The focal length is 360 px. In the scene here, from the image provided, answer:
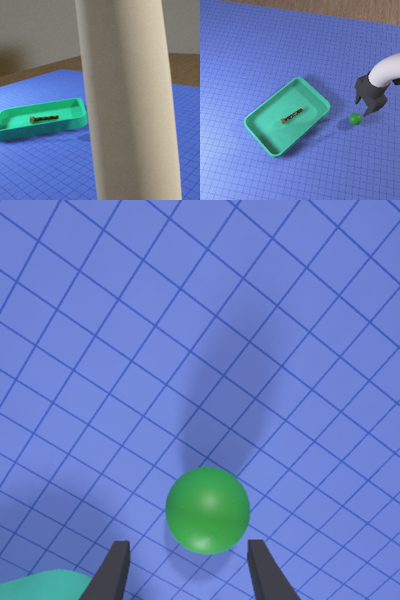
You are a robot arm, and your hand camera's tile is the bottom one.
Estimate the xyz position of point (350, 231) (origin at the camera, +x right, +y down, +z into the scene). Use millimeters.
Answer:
(62, -69, 156)

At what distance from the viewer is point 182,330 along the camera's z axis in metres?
0.164

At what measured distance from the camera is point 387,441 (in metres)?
0.186

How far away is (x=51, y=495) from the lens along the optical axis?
0.185m

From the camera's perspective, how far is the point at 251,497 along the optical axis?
19.1 centimetres

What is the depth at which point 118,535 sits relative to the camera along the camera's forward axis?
0.637 feet

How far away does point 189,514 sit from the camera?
15.1 cm

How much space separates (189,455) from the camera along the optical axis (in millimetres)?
182

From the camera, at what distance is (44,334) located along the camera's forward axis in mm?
161

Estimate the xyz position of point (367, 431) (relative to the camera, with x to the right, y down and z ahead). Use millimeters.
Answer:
(83, 16, 183)

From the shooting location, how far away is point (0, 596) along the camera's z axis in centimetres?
19.0

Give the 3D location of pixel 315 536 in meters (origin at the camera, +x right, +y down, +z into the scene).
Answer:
(0.064, 0.076, 0.201)
